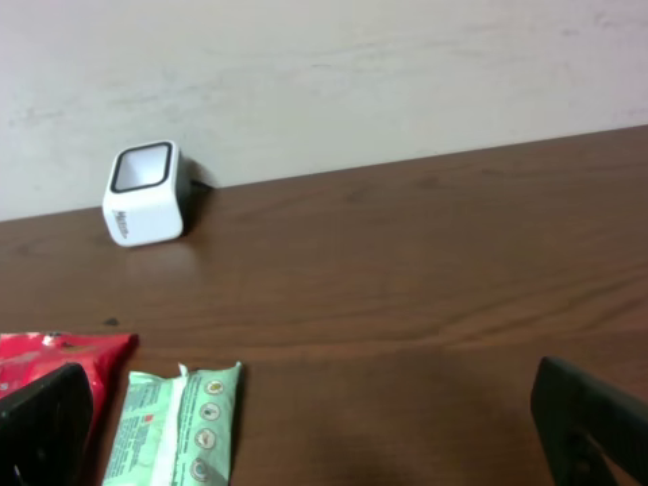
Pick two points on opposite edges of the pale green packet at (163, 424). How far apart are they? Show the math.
Real size ≈ 7.0 cm
Endpoints: (119, 424), (231, 424)
Size in the image = 231 − 119 = 112 px
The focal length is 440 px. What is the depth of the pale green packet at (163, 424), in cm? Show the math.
Depth = focal length × real size / size in the image = 440 × 7.0 / 112 = 27.5 cm
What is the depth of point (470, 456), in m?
0.241
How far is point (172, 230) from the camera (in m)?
0.516
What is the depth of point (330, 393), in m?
0.295
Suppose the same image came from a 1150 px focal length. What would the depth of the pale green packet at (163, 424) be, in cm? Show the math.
Depth = focal length × real size / size in the image = 1150 × 7.0 / 112 = 71.9 cm
